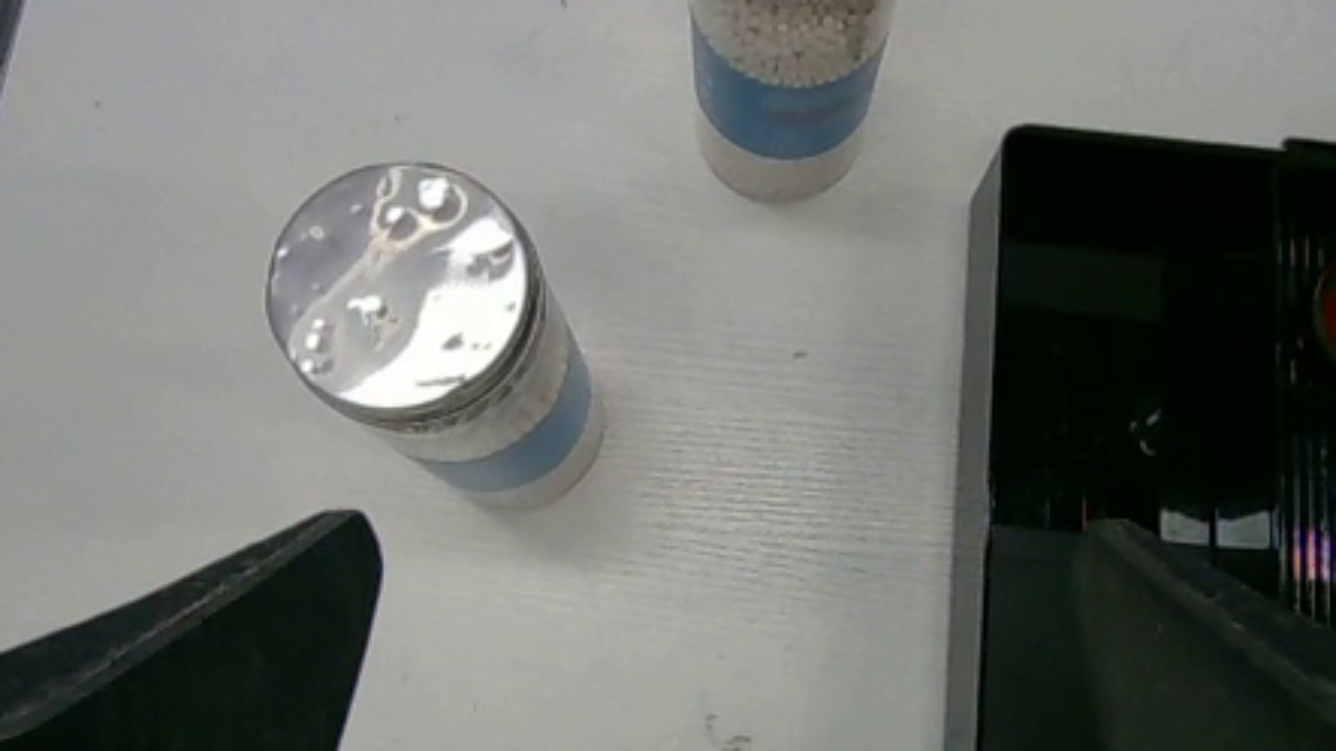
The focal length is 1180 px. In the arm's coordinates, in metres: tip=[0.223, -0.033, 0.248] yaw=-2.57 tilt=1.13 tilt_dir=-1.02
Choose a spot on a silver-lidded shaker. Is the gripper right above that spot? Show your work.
Silver-lidded shaker: at (414, 318)
Spot straight below the gripper: (724, 634)
Offset right in the picture ≈ -0.066 m
Offset up in the picture ≈ 0.058 m
Picture right, in the arm's axes = (cos(yaw), sin(yaw)) = (cos(-2.57), sin(-2.57)) = (-0.841, -0.541)
Picture up, in the arm's axes = (-sin(yaw), cos(yaw)) = (0.541, -0.841)
Move = offset right × picture right + offset up × picture up = -0.066 × (-0.841, -0.541) + 0.058 × (0.541, -0.841) = (0.087, -0.013) m
Target = tip + move = (0.223, -0.033) + (0.087, -0.013) = (0.310, -0.046) m
Length of the move = √(0.087² + (-0.013)²) = 0.088 m
Lined up (within 0.02 m)? 0.088 ≥ 0.02, so no
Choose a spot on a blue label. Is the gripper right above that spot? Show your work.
Blue label: at (776, 122)
Spot straight below the gripper: (724, 634)
Offset right in the picture ≈ 0.014 m
Offset up in the picture ≈ 0.148 m
Picture right, in the arm's axes = (cos(yaw), sin(yaw)) = (cos(-2.57), sin(-2.57)) = (-0.841, -0.541)
Picture up, in the arm's axes = (-sin(yaw), cos(yaw)) = (0.541, -0.841)
Move = offset right × picture right + offset up × picture up = 0.014 × (-0.841, -0.541) + 0.148 × (0.541, -0.841) = (0.068, -0.132) m
Target = tip + move = (0.223, -0.033) + (0.068, -0.132) = (0.291, -0.165) m
Length of the move = √(0.068² + (-0.132)²) = 0.148 m
Lined up (within 0.02 m)? 0.148 ≥ 0.02, so no
